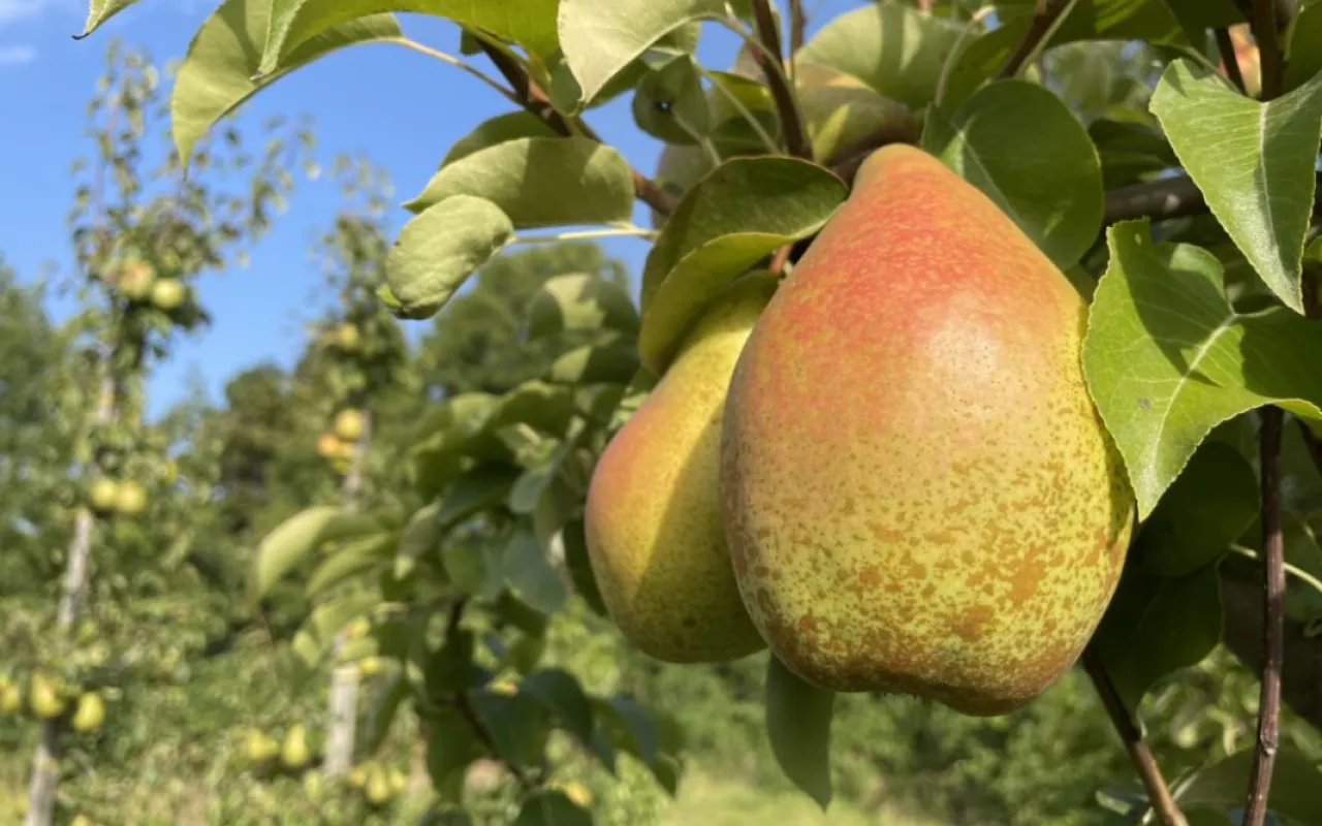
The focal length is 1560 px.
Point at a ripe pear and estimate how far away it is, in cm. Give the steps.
Position in the image: (923, 453)
Endpoints: (900, 145), (947, 703)
Apparent size = sqrt((947 - 900)**2 + (703 - 145)**2) = 560 px
Physical size ~ 10.5 cm
Depth = focal length * physical size / apparent size = 1560 * 10.5 / 560 = 29.2 cm
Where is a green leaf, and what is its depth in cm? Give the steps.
Position in the image: (539, 183)
Endpoints: (405, 203), (632, 183)
Apparent size = sqrt((632 - 405)**2 + (203 - 183)**2) = 228 px
Physical size ~ 5.5 cm
Depth = focal length * physical size / apparent size = 1560 * 5.5 / 228 = 37.6 cm
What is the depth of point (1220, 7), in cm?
34.5
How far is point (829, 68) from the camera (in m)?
0.415
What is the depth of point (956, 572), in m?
0.285
